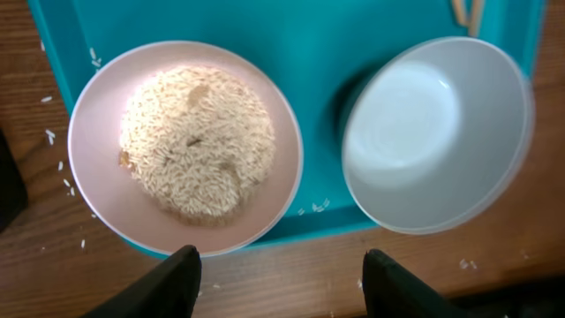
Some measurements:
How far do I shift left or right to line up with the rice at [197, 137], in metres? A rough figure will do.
Left: 0.06 metres

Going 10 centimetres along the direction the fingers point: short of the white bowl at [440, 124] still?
Yes

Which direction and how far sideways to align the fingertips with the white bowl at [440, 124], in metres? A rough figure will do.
Right: 0.12 metres

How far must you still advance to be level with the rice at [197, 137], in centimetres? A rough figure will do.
Roughly 11 centimetres

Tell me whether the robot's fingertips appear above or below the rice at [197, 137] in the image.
Below

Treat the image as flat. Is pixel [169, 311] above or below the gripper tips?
Below

